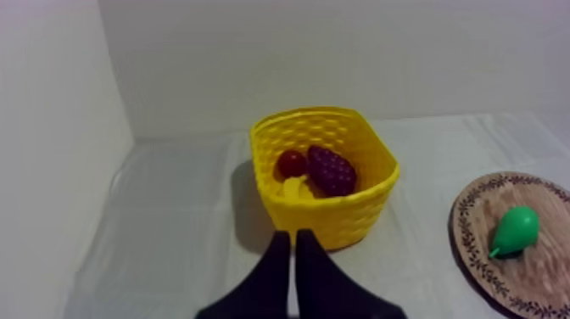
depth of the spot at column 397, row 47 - 63 cm
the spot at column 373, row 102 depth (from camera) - 70 cm
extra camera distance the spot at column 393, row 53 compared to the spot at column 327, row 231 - 24 cm
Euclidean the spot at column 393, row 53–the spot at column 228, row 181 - 43 cm
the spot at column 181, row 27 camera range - 60 cm
